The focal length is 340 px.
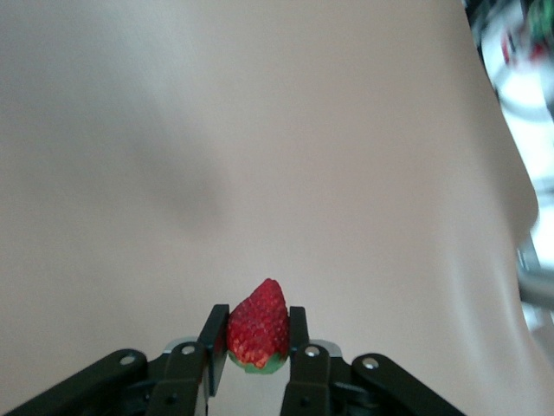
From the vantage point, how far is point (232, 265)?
280 mm

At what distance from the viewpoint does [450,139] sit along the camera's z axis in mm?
321

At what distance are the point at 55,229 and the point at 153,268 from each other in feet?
0.253

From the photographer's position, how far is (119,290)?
0.262 meters

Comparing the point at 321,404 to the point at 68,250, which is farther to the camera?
the point at 68,250

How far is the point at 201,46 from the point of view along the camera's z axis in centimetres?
27.0

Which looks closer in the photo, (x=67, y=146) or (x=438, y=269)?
(x=67, y=146)

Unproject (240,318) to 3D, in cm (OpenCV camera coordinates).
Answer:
(-1.7, 4.5, 14.2)

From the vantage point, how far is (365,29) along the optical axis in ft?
0.983

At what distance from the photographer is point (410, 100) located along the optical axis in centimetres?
31.1

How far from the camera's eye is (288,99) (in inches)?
11.27

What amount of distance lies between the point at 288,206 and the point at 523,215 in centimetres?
24.6

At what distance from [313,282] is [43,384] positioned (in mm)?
223

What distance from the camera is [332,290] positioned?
0.985 ft

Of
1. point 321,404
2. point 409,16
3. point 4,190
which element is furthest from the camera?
point 409,16

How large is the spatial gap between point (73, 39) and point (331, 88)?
0.206m

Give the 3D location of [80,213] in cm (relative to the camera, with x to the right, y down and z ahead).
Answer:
(-15.2, 0.1, 25.4)

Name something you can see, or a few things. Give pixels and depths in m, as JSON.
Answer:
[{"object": "strawberry", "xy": [258, 333], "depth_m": 0.134}]
